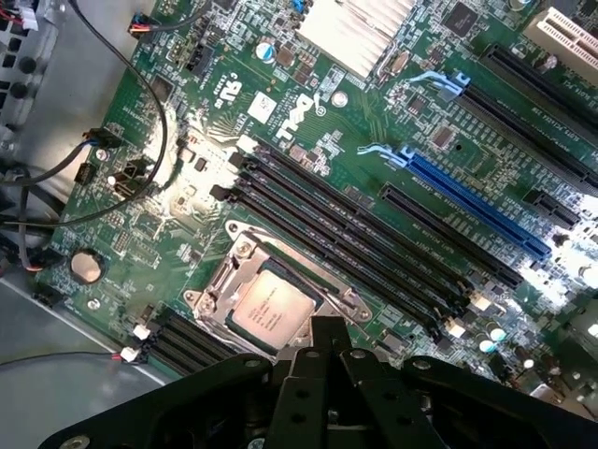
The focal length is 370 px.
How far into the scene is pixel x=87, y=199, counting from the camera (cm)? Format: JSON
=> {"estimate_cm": 22.5}
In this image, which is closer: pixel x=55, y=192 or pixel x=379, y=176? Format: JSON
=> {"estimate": "pixel x=379, y=176"}
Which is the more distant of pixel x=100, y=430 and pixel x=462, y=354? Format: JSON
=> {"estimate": "pixel x=462, y=354"}
